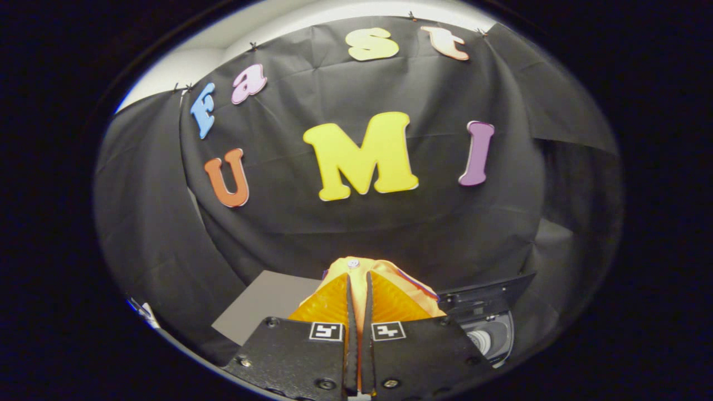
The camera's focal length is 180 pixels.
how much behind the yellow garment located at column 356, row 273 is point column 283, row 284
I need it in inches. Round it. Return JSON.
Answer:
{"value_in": 11}
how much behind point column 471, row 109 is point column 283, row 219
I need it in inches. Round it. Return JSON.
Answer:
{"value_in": 11}
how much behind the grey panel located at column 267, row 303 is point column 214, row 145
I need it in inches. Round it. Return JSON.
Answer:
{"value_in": 12}
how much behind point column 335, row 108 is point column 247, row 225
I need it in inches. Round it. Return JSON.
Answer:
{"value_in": 10}
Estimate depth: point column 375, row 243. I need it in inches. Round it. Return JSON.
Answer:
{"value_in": 29}
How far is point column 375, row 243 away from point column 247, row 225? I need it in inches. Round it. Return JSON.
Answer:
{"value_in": 26}
